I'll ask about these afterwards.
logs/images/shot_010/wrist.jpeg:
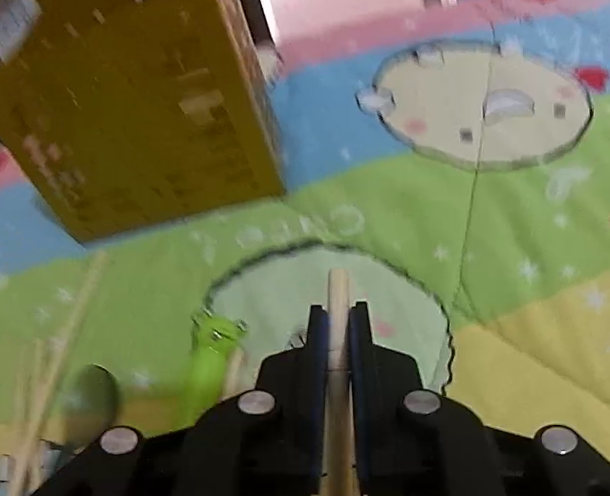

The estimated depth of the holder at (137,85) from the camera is 20 cm.
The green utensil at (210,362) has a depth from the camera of 18 cm.
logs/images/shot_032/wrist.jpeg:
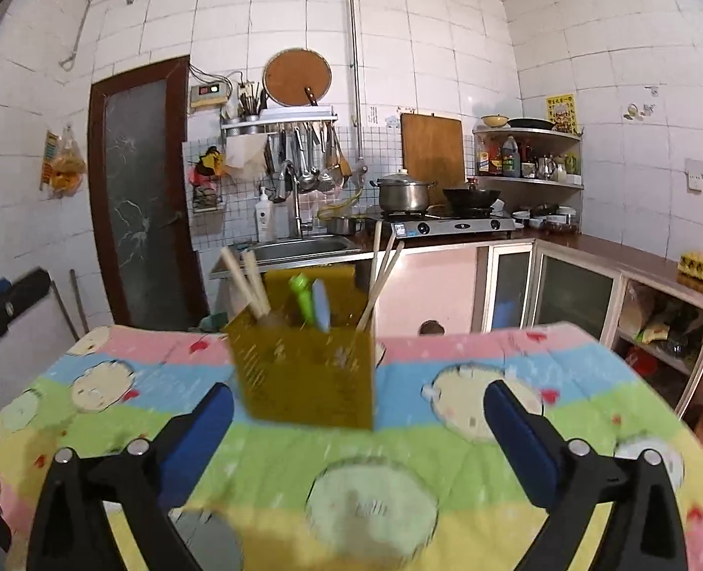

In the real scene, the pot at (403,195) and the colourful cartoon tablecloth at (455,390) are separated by 113 cm, point to point.
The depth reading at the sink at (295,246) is 139 cm.
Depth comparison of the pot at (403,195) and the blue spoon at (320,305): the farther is the pot.
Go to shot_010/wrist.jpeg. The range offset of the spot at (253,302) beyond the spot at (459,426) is 15 cm.
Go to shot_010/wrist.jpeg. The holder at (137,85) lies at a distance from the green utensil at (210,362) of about 14 cm.
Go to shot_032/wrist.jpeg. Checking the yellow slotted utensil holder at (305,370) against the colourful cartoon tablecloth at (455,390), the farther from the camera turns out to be the colourful cartoon tablecloth.
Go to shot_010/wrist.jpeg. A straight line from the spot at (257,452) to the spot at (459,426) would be 3 cm long.
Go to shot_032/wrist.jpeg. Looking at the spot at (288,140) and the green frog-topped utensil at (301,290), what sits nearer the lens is the green frog-topped utensil at (301,290).
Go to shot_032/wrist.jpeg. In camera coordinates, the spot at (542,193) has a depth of 180 cm.
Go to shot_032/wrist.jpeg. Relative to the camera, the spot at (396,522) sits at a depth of 20 cm.
